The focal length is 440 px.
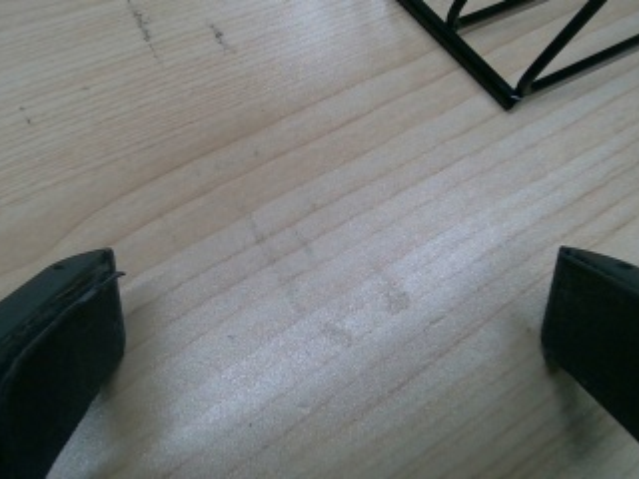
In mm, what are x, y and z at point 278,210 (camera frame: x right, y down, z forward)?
(-11, -8, 117)

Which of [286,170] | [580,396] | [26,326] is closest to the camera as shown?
[26,326]

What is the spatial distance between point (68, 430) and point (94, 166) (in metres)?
0.08

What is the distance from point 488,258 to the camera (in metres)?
0.12

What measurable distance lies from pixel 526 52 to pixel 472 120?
0.123 feet

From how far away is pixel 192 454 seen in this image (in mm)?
91

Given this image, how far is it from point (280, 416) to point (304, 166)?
0.07m

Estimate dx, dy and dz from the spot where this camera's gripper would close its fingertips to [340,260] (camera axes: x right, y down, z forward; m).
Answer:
(0.005, -0.002, -0.002)

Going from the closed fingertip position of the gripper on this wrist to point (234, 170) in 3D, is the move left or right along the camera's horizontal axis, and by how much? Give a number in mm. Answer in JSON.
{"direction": "left", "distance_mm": 25}

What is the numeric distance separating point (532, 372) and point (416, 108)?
8.0cm

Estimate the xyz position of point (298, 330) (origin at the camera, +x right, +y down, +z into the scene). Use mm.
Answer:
(-5, 22, 104)

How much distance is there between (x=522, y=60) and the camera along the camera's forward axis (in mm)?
147

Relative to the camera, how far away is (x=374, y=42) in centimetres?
14.6

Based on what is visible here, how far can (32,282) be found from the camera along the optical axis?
0.220 feet

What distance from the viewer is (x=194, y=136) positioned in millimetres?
126

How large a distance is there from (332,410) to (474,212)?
6.4cm

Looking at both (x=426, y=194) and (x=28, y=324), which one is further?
(x=426, y=194)

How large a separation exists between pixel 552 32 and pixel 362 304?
12.0cm

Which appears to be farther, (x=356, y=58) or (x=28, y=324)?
(x=356, y=58)

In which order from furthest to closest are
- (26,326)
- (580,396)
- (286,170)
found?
(286,170), (580,396), (26,326)

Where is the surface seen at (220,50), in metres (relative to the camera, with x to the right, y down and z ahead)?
(-0.033, -0.062, 0.140)

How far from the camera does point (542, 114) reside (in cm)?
13.7

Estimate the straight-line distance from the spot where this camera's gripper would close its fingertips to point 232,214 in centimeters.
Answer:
2.8

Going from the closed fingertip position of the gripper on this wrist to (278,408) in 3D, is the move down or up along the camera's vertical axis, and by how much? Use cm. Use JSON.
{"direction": "down", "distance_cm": 3.0}

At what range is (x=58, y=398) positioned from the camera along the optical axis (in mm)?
64

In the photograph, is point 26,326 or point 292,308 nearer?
point 26,326

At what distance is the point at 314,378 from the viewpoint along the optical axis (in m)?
0.10
